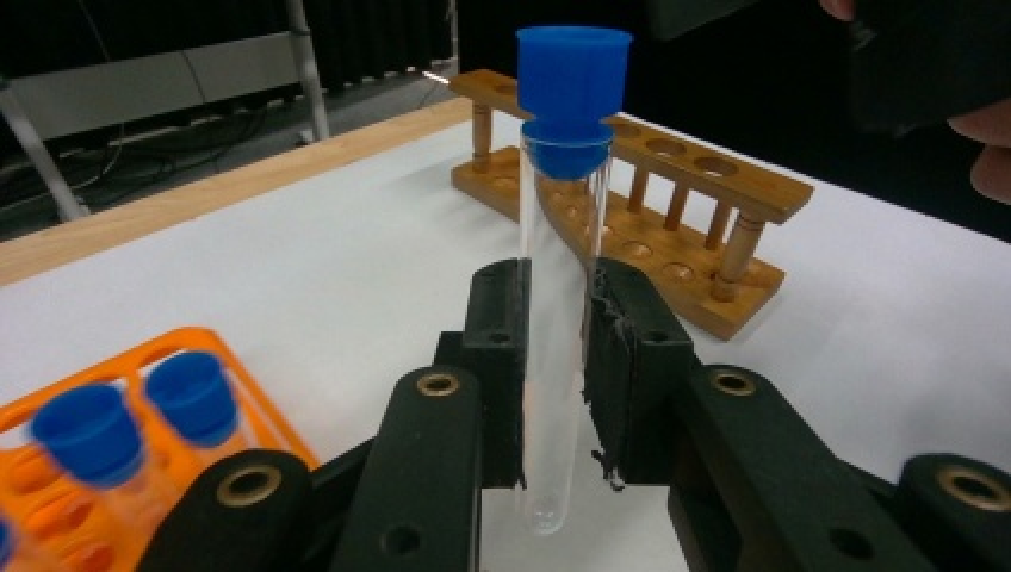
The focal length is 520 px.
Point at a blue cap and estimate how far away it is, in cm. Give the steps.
Pixel: (187, 389)
Edge pixels: (168, 360), (228, 434)
Size in pixels = √((228 − 168)² + (434 − 360)²) = 95 px
Actual size ≈ 2.2 cm
Distance from the camera = focal length × actual size ÷ size in pixels = 520 × 2.2 ÷ 95 = 12.0 cm
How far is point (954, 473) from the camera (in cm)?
5.8
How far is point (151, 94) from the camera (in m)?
1.429
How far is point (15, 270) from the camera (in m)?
0.352
